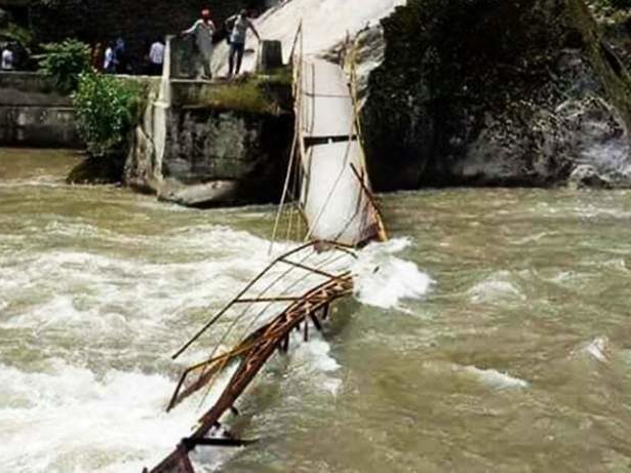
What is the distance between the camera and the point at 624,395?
6.80 metres

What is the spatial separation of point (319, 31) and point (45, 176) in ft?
16.3

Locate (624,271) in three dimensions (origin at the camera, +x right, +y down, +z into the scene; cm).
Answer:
(294, 33, 1005)

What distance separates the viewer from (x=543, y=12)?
16049mm

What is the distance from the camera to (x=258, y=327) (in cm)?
801

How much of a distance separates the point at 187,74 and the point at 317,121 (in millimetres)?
1997

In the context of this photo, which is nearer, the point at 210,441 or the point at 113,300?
the point at 210,441

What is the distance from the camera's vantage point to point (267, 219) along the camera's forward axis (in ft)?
42.1

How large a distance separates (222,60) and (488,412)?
12.8 m

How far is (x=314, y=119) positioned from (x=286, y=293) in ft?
16.1

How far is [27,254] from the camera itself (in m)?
10.6

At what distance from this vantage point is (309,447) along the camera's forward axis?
5.88 meters

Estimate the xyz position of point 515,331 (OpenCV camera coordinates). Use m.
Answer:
(1.53, 0.73, 8.05)

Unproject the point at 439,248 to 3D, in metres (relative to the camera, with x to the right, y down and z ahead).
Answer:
(1.30, 0.13, 11.04)

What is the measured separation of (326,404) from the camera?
656 centimetres

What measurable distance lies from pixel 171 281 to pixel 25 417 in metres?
3.48

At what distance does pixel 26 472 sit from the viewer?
542cm

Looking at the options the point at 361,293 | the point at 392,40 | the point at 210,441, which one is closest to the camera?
the point at 210,441

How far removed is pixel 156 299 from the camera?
29.4 ft

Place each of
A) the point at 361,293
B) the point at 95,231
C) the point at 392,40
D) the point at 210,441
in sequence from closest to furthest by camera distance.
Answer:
the point at 210,441
the point at 361,293
the point at 95,231
the point at 392,40

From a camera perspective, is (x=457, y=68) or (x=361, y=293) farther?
(x=457, y=68)

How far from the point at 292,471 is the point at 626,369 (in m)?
2.84

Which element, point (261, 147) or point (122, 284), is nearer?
point (122, 284)
